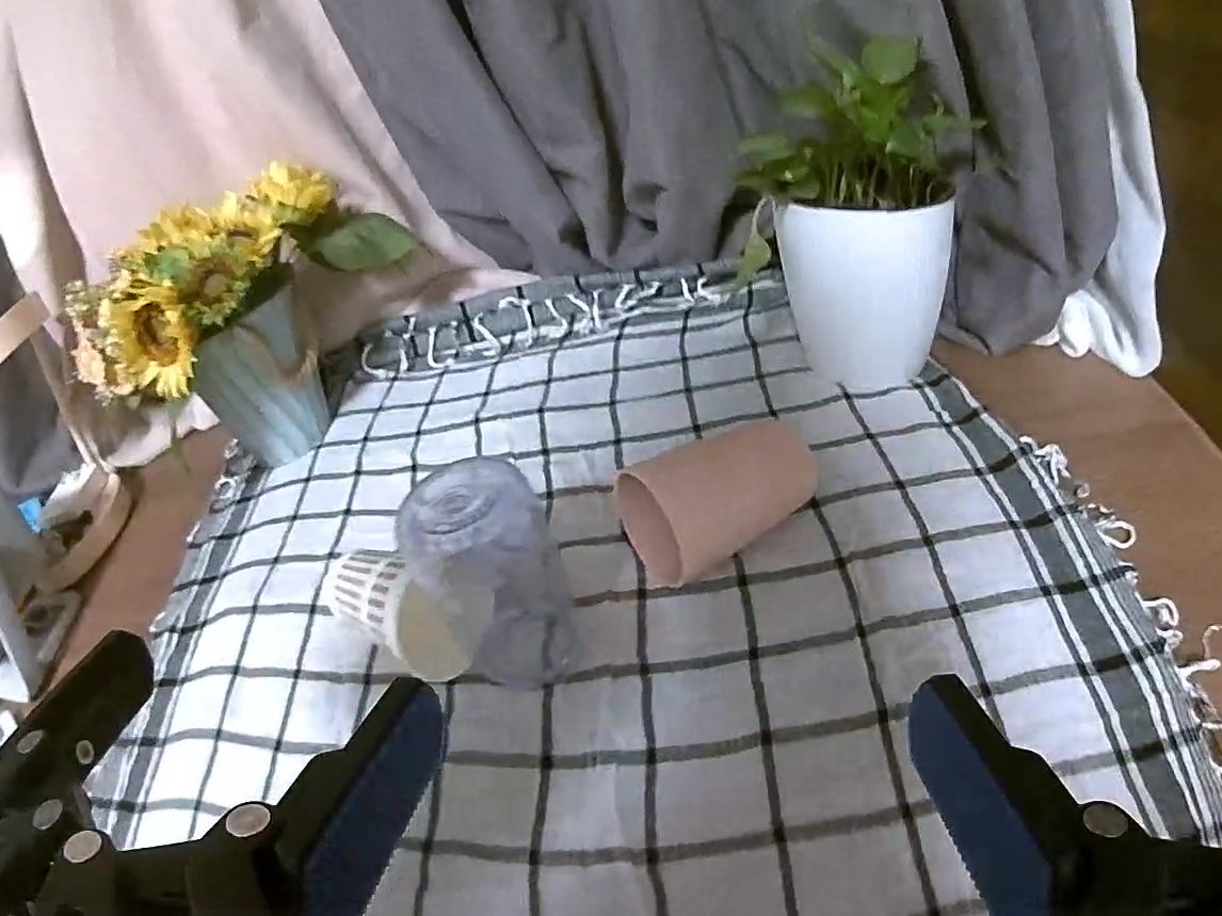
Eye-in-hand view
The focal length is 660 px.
Input: Would rotating the camera to the left push the sunflower pot seen at [259, 382] further from the centre of view?
Output: no
Input: Someone faces the lens and wants the paper cup seen at [431, 631]. Starting from the smooth peach-coloured cup seen at [692, 507], which way should they reach, their left or right?
Output: right
